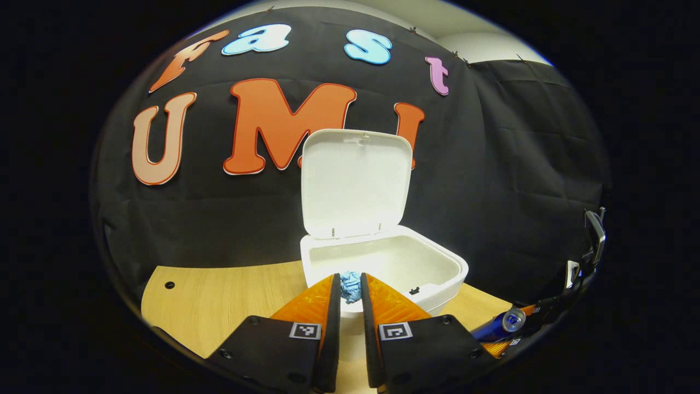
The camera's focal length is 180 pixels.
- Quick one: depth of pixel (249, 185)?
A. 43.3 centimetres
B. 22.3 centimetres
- A
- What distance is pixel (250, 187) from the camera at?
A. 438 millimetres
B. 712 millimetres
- A
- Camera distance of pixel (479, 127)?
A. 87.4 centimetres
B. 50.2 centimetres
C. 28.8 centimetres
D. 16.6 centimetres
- B
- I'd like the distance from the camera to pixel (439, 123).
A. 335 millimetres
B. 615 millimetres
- B
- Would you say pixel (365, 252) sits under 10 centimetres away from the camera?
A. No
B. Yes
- A
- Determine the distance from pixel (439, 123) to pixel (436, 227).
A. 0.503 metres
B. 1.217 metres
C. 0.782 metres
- A
